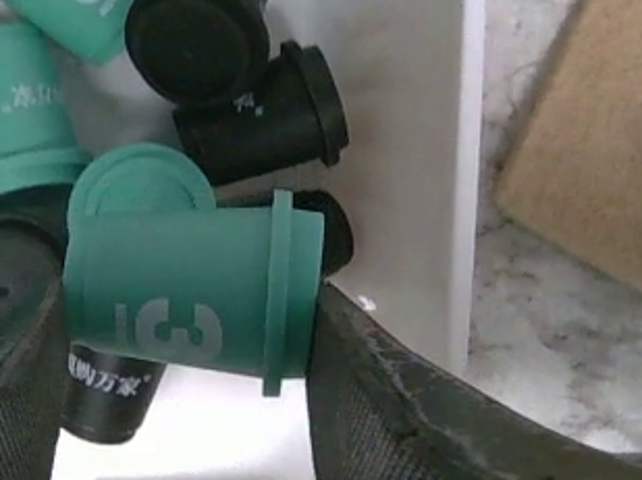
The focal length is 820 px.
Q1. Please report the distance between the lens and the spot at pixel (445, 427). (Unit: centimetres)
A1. About 8.7 cm from the camera.

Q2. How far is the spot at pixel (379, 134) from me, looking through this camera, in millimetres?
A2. Depth: 228 mm.

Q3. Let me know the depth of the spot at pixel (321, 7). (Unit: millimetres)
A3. Estimated at 245 mm.

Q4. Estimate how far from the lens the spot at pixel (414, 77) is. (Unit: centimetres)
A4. It's roughly 21.0 cm from the lens.

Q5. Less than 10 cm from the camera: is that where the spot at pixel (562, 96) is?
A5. Nope.

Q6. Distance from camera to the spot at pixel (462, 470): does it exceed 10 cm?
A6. Nope.

